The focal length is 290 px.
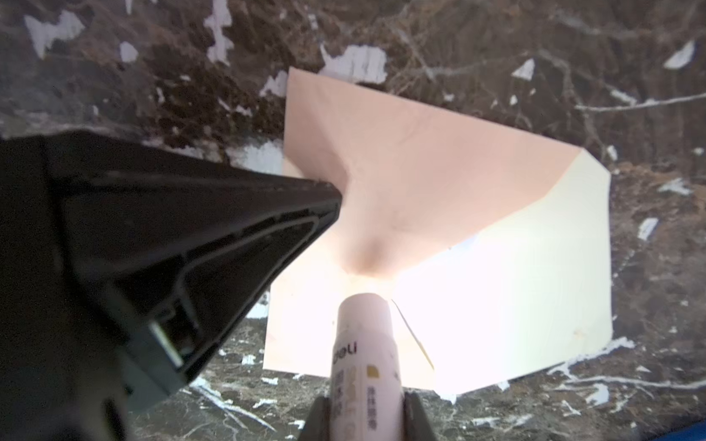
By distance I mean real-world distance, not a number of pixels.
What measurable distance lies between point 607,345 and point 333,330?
164 mm

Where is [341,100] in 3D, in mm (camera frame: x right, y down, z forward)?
(-4, -41, 104)

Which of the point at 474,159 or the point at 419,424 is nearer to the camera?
the point at 419,424

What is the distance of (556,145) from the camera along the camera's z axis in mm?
109

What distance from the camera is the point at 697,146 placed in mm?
108

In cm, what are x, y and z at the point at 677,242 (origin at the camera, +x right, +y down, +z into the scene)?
(15.3, 1.0, 12.9)

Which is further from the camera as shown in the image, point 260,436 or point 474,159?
point 260,436

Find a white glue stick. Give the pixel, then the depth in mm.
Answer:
(365, 353), 95 mm

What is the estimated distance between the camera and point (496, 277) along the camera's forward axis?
0.142 meters

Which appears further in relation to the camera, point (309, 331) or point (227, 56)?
point (309, 331)

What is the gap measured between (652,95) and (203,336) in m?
0.173

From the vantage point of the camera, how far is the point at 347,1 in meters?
0.091

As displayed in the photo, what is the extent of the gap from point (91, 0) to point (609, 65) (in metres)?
0.172

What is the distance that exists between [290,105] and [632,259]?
6.76 inches

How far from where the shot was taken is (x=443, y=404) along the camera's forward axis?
0.659 ft

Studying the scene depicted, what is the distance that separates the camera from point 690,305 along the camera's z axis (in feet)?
0.485

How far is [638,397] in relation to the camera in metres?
0.190

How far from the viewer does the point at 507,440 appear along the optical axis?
0.223 metres
